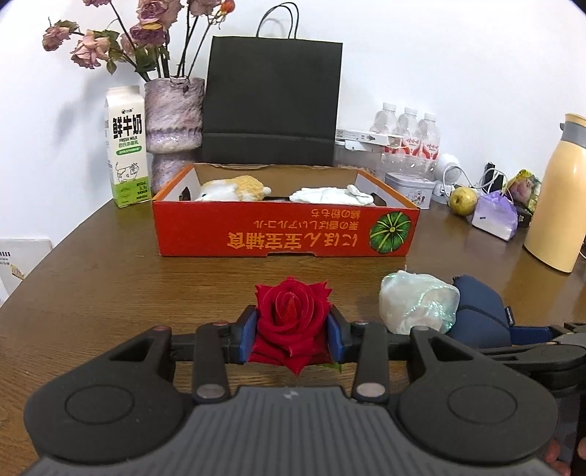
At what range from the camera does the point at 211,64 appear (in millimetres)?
412

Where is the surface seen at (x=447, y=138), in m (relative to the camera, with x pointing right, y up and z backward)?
(0.432, 0.296, -0.633)

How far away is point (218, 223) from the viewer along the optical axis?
295mm

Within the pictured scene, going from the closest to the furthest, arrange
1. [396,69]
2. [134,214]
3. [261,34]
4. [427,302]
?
[427,302], [134,214], [261,34], [396,69]

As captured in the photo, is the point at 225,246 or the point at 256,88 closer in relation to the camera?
the point at 225,246

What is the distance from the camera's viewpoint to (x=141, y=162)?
1.467 feet

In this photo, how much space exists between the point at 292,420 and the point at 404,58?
2.451ft

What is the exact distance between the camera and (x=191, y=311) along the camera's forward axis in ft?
0.762

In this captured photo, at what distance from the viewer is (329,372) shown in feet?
0.610

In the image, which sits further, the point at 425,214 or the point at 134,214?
the point at 425,214

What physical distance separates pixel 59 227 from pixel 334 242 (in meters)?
0.801

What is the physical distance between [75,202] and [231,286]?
0.646 meters

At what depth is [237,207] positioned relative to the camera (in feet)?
0.945

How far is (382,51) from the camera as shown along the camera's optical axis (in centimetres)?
51.6

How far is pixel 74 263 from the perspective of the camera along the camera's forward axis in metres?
0.273

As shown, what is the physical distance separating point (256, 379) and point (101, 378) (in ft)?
0.455

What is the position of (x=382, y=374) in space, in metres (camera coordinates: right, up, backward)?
(0.025, -0.036, -0.067)

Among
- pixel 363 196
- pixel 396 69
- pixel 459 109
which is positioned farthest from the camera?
pixel 459 109

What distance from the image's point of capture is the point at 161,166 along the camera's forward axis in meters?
0.485

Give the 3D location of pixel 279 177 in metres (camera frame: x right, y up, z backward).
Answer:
(-0.024, 0.127, -0.504)

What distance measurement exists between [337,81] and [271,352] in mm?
485

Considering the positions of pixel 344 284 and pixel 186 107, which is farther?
pixel 186 107

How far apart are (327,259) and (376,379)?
269 mm
